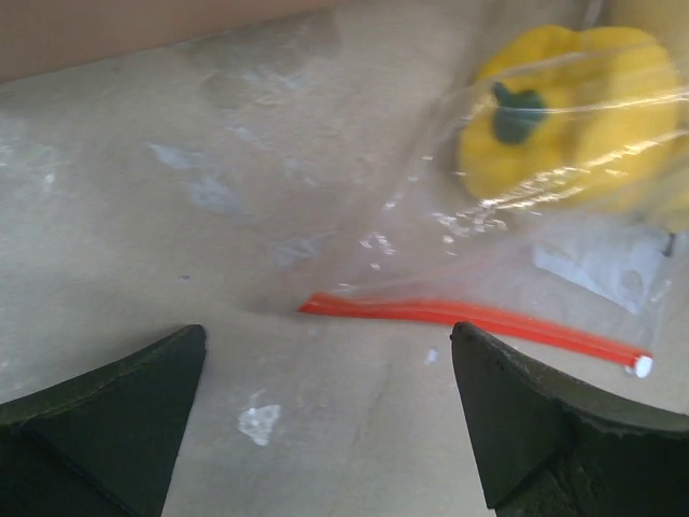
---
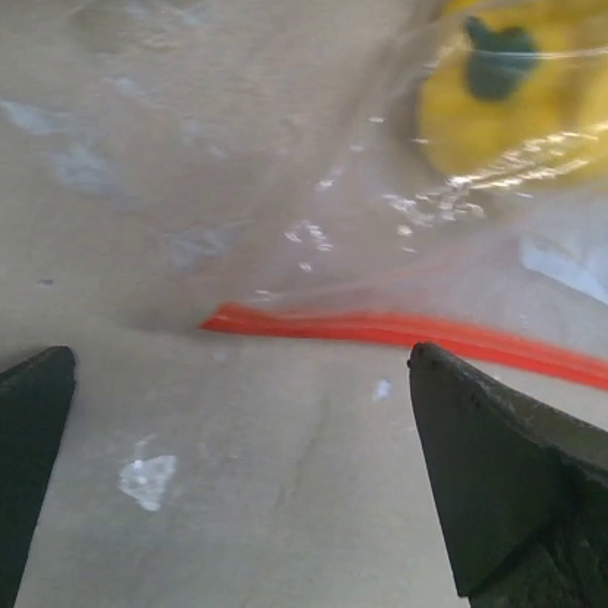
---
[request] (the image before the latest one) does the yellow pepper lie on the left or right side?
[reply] right
